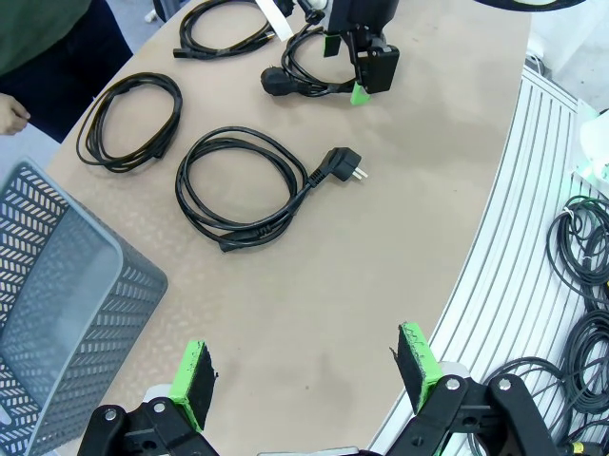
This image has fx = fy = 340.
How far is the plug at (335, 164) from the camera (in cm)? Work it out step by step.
Physical span ≈ 3.5 cm
Edge pixels: (333, 149), (338, 178)
Apparent span = sqrt((338 - 333)^2 + (178 - 149)^2) = 29 px
Distance from the camera = focal length * physical span / apparent span = 340 * 3.5 / 29 = 41.0 cm
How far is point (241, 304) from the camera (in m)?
0.379
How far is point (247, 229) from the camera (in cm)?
38.0
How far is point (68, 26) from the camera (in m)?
0.511
